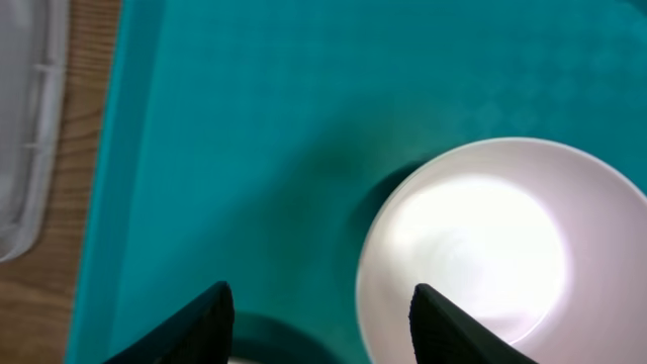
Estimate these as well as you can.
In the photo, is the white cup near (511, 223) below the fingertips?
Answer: No.
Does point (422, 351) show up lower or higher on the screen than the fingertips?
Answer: Point (422, 351) is lower in the shot.
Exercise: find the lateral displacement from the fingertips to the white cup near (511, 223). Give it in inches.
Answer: Best guess: 3.8 in right.
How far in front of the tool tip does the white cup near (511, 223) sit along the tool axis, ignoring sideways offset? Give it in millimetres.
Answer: Around 70 mm forward.
